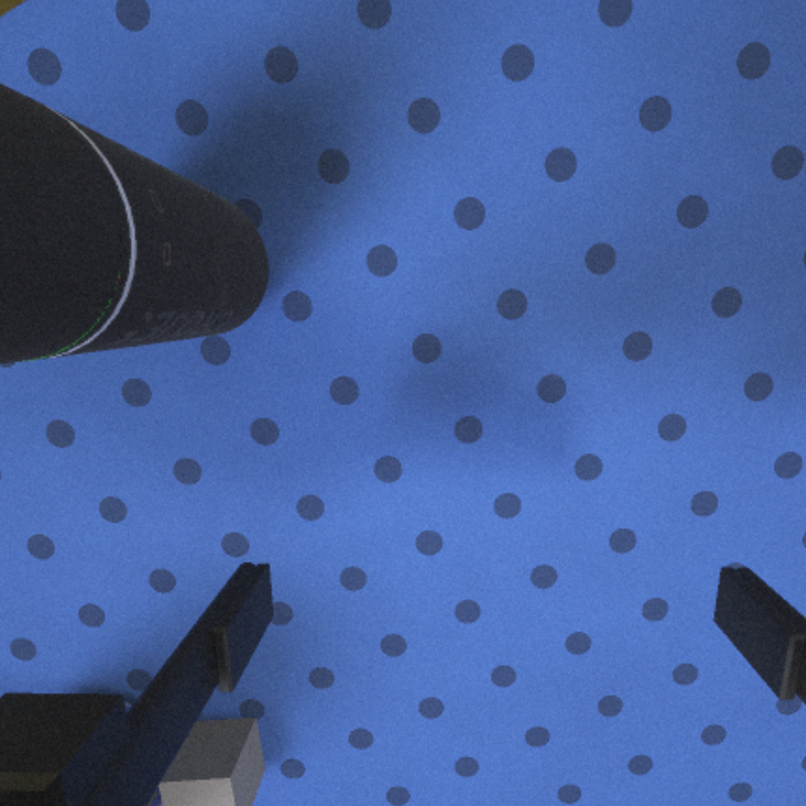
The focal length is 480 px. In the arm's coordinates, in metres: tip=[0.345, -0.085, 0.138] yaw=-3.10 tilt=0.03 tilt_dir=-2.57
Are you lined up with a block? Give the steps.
Block: pixel (216, 769)
Where the gripper would land: (469, 479)
Offset right in the image ≈ -0.083 m
Offset up in the image ≈ -0.093 m
Image right, in the arm's axes = (cos(yaw), sin(yaw)) = (cos(-3.10), sin(-3.10)) = (-0.999, -0.042)
Image up, in the arm's axes = (-sin(yaw), cos(yaw)) = (0.042, -0.999)
Move = offset right × image right + offset up × image up = -0.083 × (-0.999, -0.042) + (-0.093) × (0.042, -0.999) = (0.079, 0.096) m
Target = tip + move = (0.345, -0.085) + (0.079, 0.096) = (0.424, 0.011) m
Length of the move = √(0.079² + 0.096²) = 0.124 m
Lined up (within 0.02 m)? 0.124 ≥ 0.02, so no
